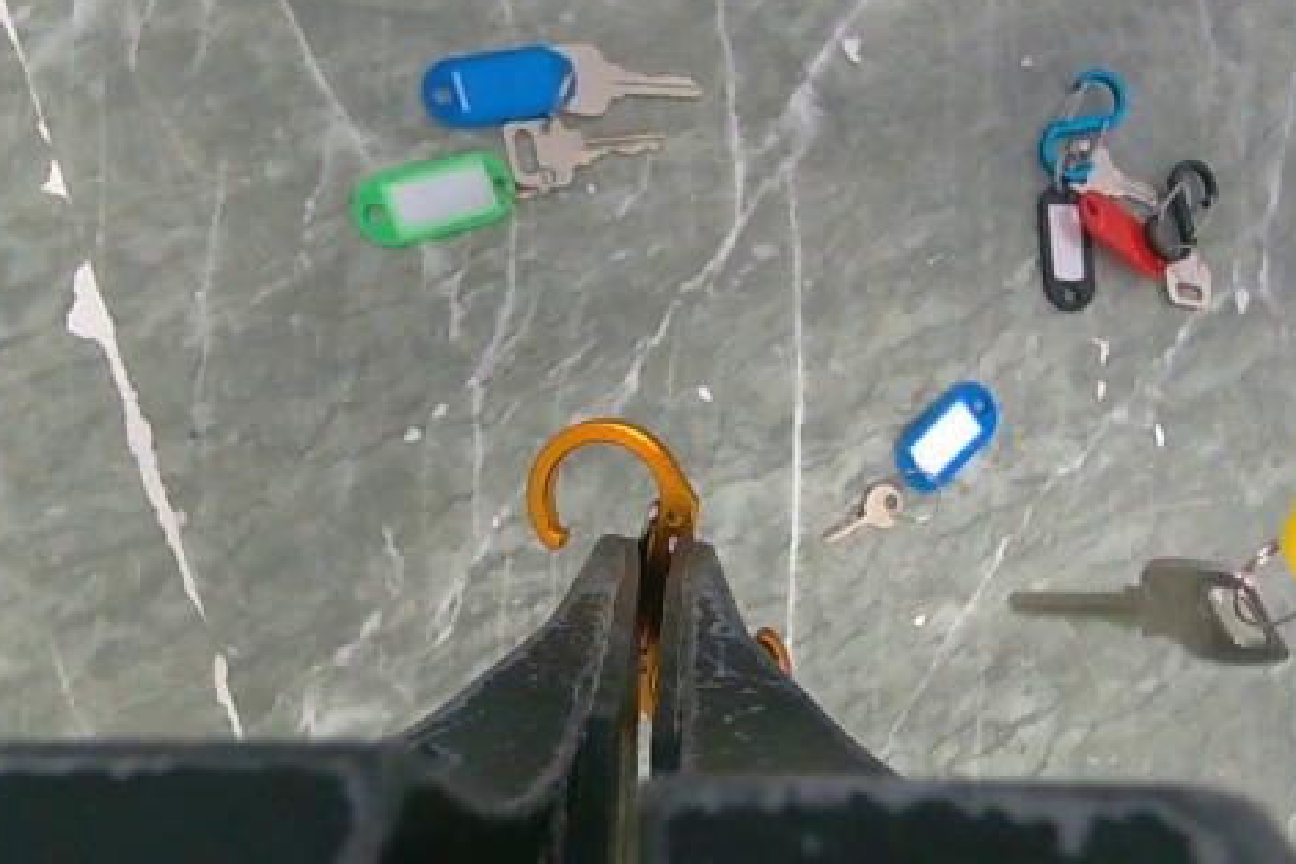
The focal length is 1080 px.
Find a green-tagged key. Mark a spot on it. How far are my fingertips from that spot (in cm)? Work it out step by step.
Where the fingertips would meet: pixel (718, 567), depth ≈ 14.9 cm
Green-tagged key: pixel (422, 202), depth ≈ 32.4 cm
Forward = object depth - fingertip depth = 32.4 - 14.9 = 17.5 cm
Right of the fingertips ≈ -8.8 cm
Down from the fingertips ≈ -8.8 cm
Distance = sqrt(forward^2 + right^2 + down^2) = sqrt(17.5^2 + (-8.8)^2 + (-8.8)^2) = 21.5 cm
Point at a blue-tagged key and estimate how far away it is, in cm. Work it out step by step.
Position in the image: (502, 86)
Edges: (419, 98), (575, 76)
Size in the image = sqrt((575 - 419)^2 + (98 - 76)^2) = 158 px
Real size ≈ 4.9 cm
Depth = focal length * real size / size in the image = 1080 * 4.9 / 158 = 33.5 cm
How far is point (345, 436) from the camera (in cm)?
31.2
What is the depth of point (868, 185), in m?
0.38
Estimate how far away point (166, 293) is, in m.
0.30
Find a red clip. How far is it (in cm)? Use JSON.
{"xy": [1107, 218], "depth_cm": 41.1}
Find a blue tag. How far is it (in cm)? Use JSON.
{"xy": [953, 430], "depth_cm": 38.0}
